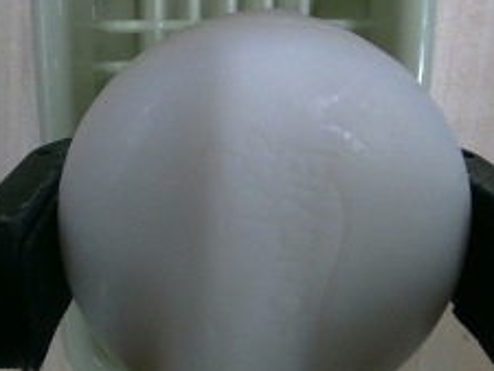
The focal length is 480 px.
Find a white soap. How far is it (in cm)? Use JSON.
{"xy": [266, 205], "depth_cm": 6.5}
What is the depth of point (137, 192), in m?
0.07
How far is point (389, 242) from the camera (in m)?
0.07
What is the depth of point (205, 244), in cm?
6.6
